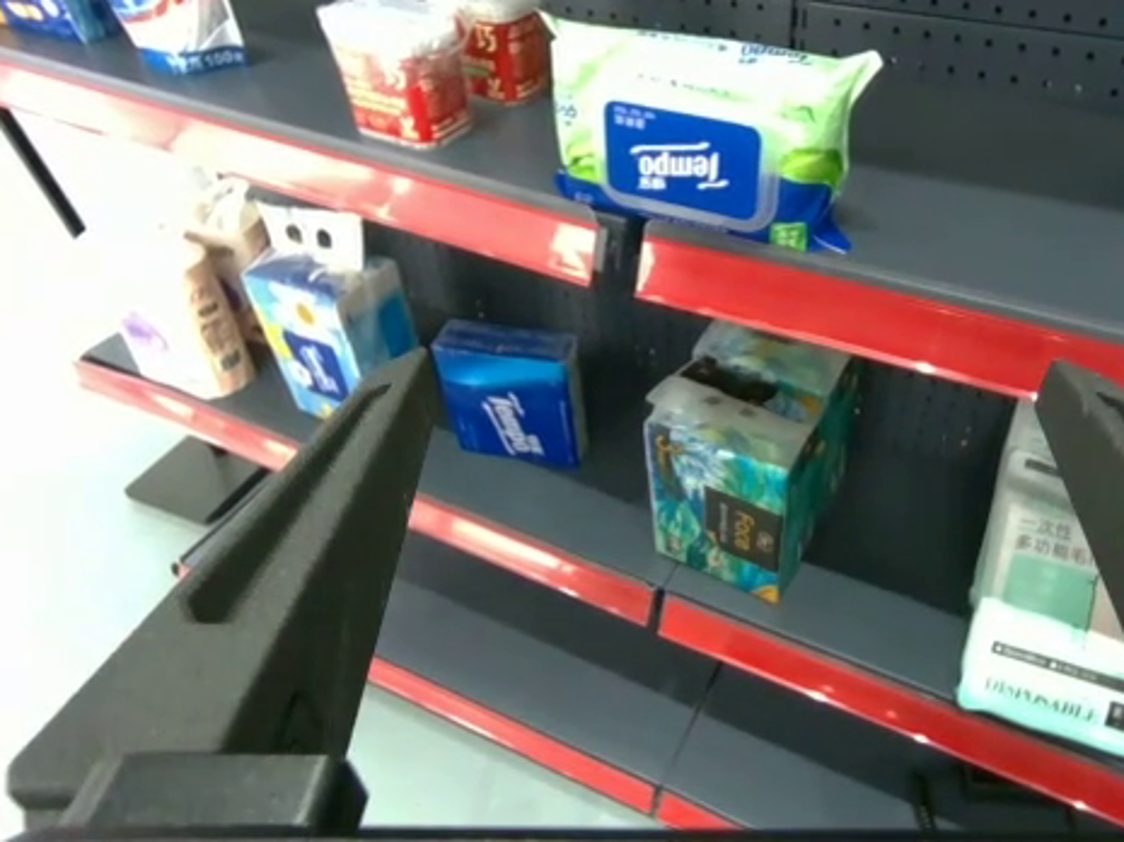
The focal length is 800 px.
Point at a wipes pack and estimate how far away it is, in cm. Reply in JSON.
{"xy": [702, 119], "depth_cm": 43.6}
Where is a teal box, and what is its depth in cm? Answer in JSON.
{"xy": [332, 310], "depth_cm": 82.3}
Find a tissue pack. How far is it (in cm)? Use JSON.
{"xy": [508, 373], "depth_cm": 81.1}
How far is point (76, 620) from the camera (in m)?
1.579
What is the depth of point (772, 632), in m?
0.741
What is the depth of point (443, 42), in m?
0.543
